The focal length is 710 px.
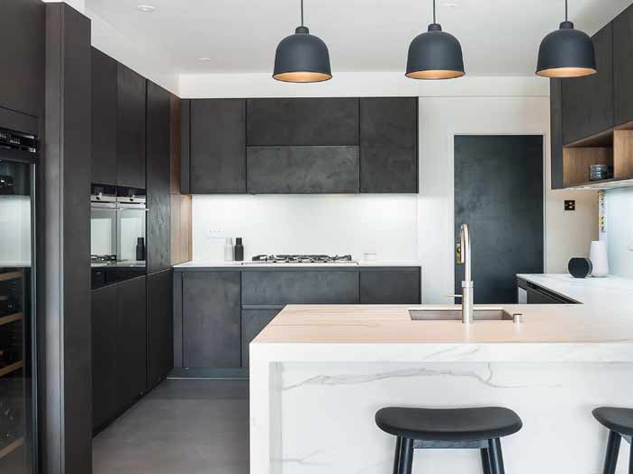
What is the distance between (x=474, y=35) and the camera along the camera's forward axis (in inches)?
196

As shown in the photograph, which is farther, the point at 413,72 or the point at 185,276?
the point at 185,276

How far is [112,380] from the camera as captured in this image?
443 centimetres

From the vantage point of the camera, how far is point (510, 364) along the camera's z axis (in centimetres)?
267

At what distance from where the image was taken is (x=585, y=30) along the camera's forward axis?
492cm

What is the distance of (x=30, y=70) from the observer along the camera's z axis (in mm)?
3030

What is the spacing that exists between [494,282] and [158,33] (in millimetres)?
3660

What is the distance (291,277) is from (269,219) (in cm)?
77

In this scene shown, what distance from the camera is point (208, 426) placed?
453cm

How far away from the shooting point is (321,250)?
641 cm

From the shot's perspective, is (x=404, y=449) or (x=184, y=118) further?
(x=184, y=118)

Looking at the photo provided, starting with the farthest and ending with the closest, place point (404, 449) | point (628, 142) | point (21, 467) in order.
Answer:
1. point (628, 142)
2. point (21, 467)
3. point (404, 449)

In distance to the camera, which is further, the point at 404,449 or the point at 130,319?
the point at 130,319

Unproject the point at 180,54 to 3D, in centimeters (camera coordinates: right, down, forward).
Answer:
(-106, -143, 549)

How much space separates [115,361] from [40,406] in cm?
132

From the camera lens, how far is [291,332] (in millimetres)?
2601

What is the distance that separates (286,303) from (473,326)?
3.14 meters

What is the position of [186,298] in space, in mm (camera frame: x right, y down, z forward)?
(-1068, 503, 5827)

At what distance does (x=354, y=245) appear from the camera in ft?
21.0

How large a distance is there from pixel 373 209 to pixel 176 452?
120 inches

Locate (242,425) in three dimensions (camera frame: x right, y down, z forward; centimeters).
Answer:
(-47, 121, 457)

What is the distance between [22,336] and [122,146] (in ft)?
5.76

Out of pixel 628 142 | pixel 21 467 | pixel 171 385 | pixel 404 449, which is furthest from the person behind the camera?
pixel 171 385
